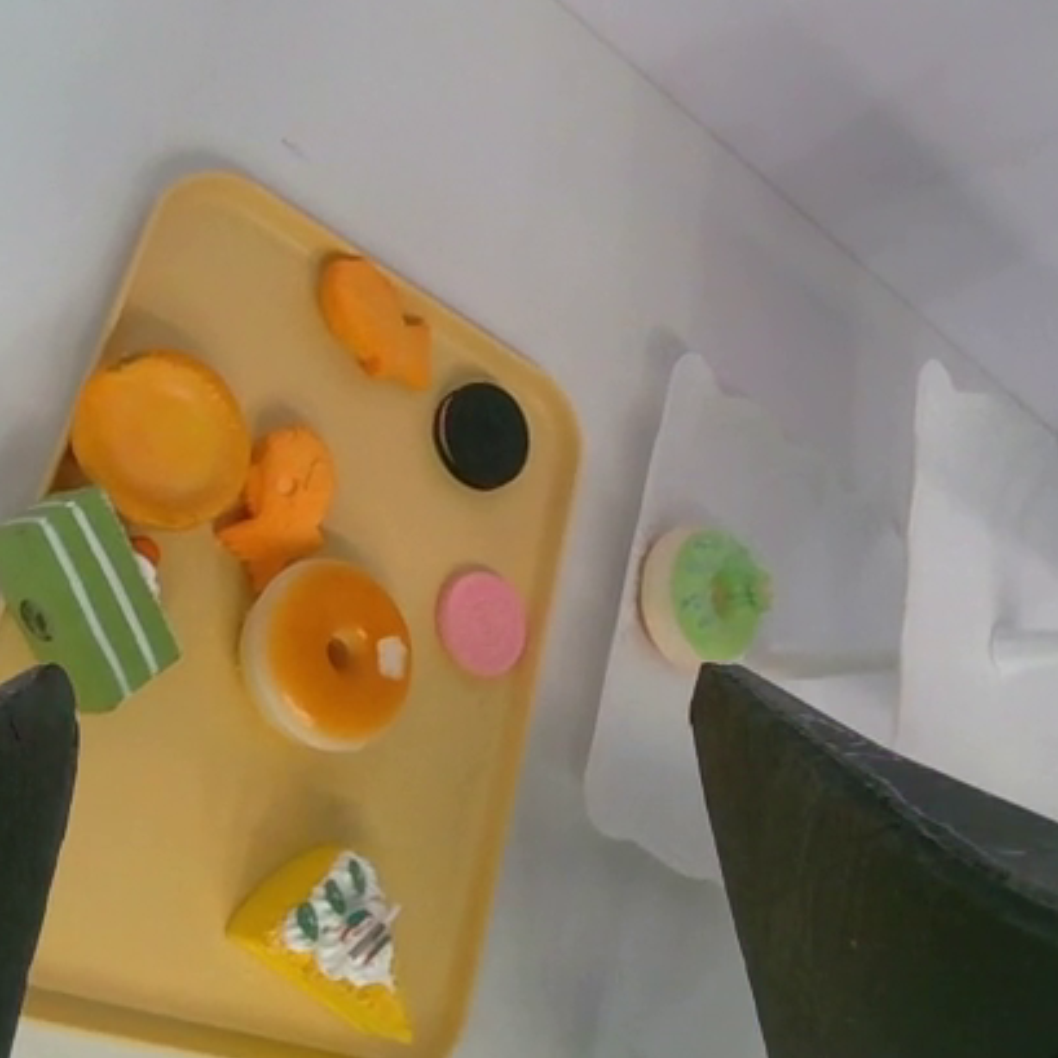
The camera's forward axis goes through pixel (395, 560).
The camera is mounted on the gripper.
<question>With axes x right, y down, z forward, give the vector in centimeters that goes from the camera to the pink round.</question>
<answer>3.5, 2.0, 47.2</answer>
